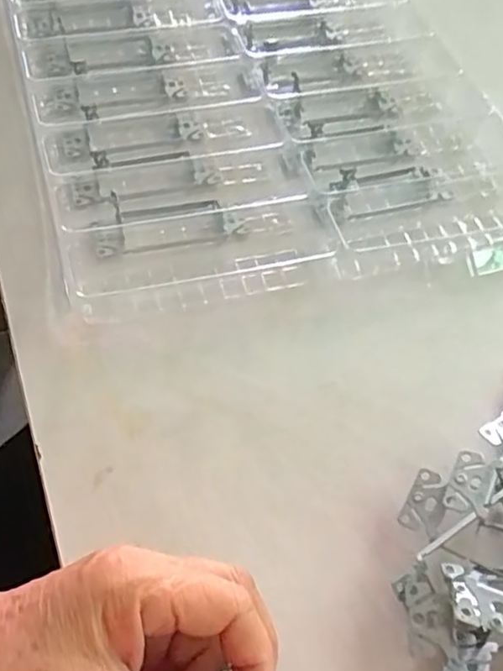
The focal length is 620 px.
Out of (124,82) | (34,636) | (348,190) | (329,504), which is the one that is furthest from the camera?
(124,82)

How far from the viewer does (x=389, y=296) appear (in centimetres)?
40.6

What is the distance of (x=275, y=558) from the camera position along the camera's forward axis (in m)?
0.304

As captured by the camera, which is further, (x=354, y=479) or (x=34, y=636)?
(x=354, y=479)

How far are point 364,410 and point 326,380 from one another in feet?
0.092

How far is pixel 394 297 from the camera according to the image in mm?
405

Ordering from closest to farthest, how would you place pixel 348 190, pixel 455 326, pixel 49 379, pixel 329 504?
pixel 329 504, pixel 49 379, pixel 455 326, pixel 348 190

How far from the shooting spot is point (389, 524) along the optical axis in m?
0.320

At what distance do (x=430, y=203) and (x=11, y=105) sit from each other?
32.3cm

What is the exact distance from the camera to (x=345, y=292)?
40.6 centimetres

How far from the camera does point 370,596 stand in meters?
0.297

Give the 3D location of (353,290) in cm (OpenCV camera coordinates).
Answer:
(6.6, -2.8, 40.8)

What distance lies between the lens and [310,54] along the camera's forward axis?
538mm

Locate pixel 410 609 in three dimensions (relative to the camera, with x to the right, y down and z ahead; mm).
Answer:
(73, 126, 276)

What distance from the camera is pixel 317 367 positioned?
0.372 metres

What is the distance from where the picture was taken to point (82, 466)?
0.325 meters

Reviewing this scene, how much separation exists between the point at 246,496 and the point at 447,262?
209mm

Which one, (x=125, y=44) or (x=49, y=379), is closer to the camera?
(x=49, y=379)

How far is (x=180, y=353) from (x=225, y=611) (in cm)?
17.4

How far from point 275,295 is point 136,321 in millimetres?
90

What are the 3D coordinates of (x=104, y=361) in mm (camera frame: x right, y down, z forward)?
(-87, 16, 364)

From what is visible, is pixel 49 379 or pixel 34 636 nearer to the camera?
pixel 34 636

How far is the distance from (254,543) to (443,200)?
0.288 metres
